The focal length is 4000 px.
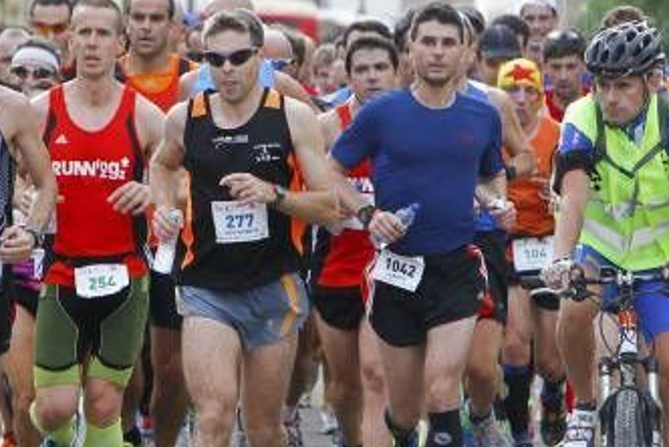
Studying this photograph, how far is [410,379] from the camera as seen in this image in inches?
520

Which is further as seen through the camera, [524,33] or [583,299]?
[524,33]

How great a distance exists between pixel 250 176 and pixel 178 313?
1.52 meters

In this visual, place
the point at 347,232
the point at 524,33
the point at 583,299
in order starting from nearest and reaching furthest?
the point at 583,299 → the point at 347,232 → the point at 524,33

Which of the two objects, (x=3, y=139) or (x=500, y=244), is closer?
(x=3, y=139)

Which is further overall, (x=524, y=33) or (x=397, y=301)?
(x=524, y=33)

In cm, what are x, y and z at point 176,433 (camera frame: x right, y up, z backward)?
(-59, -78, -1483)

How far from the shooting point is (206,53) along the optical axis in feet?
40.0

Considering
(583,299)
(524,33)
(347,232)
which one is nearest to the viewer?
(583,299)

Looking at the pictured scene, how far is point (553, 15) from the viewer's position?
19771mm

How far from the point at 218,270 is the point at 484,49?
5.36 m

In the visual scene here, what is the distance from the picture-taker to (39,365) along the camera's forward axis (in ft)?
42.8

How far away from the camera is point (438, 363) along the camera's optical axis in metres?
12.9

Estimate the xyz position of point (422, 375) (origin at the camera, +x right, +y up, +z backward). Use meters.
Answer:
(0.29, -0.50, -13.19)

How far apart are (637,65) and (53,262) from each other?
2.18m

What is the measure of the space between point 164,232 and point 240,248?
36cm

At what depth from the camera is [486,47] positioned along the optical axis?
17.5 meters

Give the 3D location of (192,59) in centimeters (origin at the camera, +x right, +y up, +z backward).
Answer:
(-63, 73, -1781)

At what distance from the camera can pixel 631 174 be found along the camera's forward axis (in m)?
12.2

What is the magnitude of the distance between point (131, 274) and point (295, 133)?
0.93 m

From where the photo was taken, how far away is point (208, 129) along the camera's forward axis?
12.3 meters

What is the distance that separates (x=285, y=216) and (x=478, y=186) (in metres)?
1.13

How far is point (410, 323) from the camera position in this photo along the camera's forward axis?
13.1 meters
